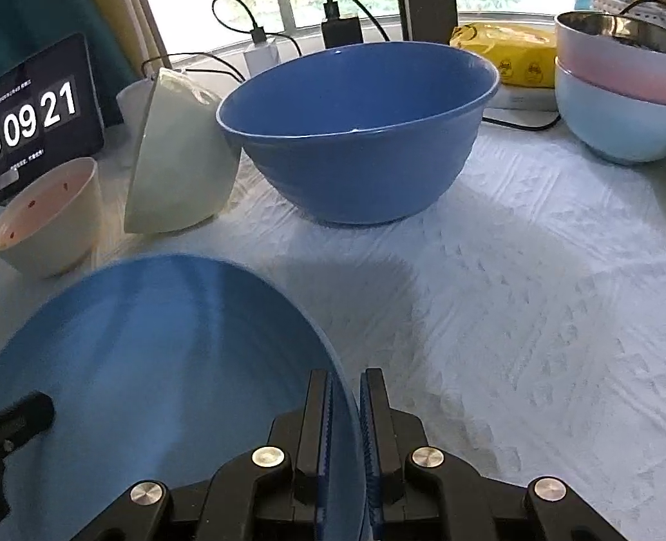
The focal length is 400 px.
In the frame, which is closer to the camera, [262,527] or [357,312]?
[262,527]

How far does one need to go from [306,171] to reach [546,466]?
0.167 m

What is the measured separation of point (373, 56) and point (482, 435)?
0.261 m

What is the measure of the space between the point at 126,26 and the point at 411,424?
511 millimetres

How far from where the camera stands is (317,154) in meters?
0.169

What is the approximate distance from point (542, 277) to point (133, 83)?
19.85 inches

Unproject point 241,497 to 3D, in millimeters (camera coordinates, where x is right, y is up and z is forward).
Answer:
(-17, -42, 64)

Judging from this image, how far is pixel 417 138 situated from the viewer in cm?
16.4

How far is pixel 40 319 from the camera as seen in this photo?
0.169 meters

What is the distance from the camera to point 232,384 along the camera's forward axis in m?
0.156

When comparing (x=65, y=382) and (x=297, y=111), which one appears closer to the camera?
(x=65, y=382)

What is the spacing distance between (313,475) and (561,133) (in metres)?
0.331

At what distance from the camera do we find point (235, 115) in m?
0.227

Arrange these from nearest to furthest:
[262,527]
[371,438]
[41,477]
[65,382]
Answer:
[262,527] → [371,438] → [41,477] → [65,382]

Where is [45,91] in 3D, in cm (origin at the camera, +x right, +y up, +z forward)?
(-37.2, 23.2, 37.3)

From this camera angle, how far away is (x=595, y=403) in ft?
0.448

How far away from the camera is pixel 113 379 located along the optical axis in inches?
6.64

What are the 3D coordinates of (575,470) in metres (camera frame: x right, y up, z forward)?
(0.095, -0.079, 0.120)

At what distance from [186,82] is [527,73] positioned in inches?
11.40

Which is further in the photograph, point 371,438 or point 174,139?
point 174,139

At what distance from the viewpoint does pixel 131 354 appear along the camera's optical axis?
0.175 metres

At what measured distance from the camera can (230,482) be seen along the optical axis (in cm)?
6.8

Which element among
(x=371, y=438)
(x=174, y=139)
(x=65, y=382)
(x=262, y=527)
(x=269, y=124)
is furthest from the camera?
(x=269, y=124)
